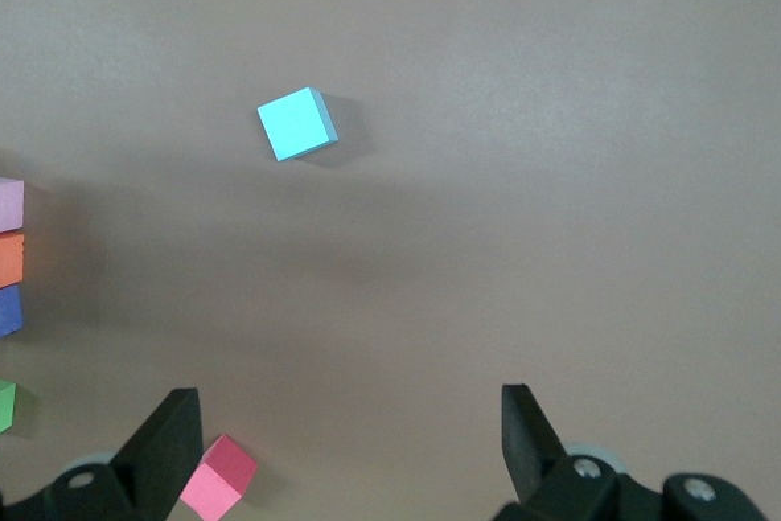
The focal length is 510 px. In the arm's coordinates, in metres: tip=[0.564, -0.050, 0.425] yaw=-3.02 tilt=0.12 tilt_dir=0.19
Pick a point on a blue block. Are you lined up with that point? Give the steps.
Blue block: pixel (296, 118)
Where the gripper would land: (417, 211)
Error right in the image ≈ -0.120 m
Error up in the image ≈ 0.103 m
Image right, in the arm's axes = (cos(yaw), sin(yaw)) = (cos(-3.02), sin(-3.02)) = (-0.993, -0.121)
Image up, in the arm's axes = (-sin(yaw), cos(yaw)) = (0.121, -0.993)
Move = error right * image right + error up * image up = -0.120 * (-0.993, -0.121) + 0.103 * (0.121, -0.993) = (0.132, -0.088) m
Target = tip + move = (0.564, -0.050) + (0.132, -0.088) = (0.696, -0.138) m
Length of the move = sqrt(0.132^2 + (-0.088)^2) = 0.159 m
Lined up (within 0.02 m)? 0.159 >= 0.02, so no
